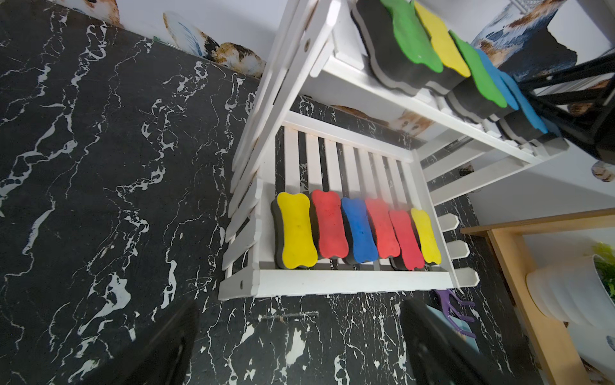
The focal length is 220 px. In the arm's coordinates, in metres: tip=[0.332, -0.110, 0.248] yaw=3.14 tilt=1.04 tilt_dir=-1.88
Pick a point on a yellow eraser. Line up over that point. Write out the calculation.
Yellow eraser: pixel (430, 250)
Where the gripper would land: (219, 313)
Gap right in the picture: about 0.235 m
Gap up in the picture: about 0.065 m
Picture right, in the arm's axes = (cos(yaw), sin(yaw)) = (cos(3.14), sin(3.14)) = (-1.000, 0.002)
Picture up, in the arm's axes = (-sin(yaw), cos(yaw)) = (-0.002, -1.000)
Move = gap right * picture right + gap up * picture up = 0.235 * (-1.000, 0.002) + 0.065 * (-0.002, -1.000) = (-0.235, -0.065) m
Target = tip + move = (0.332, -0.110) + (-0.235, -0.065) = (0.097, -0.175) m
Length of the move = sqrt((-0.235)^2 + (-0.065)^2) = 0.244 m
Lined up before the move (within 0.02 m)? 0.244 >= 0.02, so no
